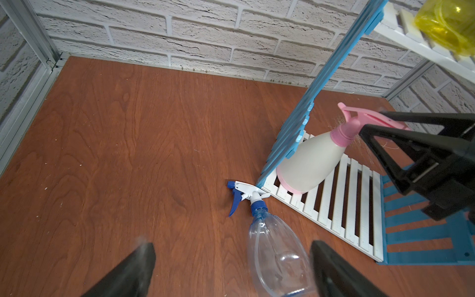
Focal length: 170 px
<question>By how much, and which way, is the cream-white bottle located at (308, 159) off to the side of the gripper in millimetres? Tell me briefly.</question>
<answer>133 millimetres to the right or so.</answer>
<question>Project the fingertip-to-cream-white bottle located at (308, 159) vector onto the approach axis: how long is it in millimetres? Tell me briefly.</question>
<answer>Around 196 millimetres to go.</answer>
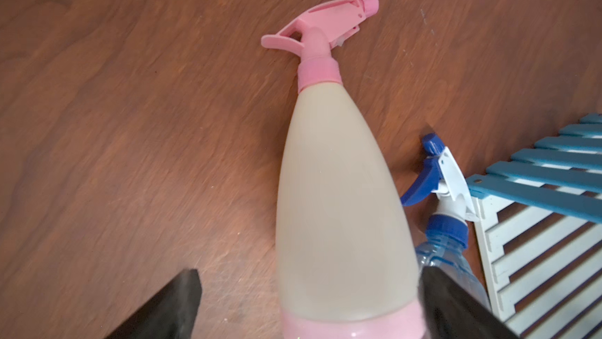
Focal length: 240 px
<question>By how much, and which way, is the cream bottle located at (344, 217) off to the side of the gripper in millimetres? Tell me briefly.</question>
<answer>16 millimetres to the right or so.</answer>
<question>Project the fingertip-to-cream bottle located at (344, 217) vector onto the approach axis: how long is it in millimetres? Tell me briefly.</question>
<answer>Around 25 millimetres to go.</answer>
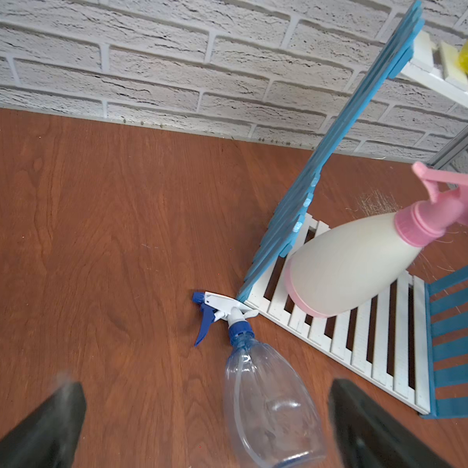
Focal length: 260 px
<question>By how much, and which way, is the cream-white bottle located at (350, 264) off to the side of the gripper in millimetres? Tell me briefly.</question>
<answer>148 millimetres to the right or so.</answer>
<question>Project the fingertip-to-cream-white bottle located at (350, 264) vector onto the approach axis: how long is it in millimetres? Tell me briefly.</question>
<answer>Around 172 millimetres to go.</answer>
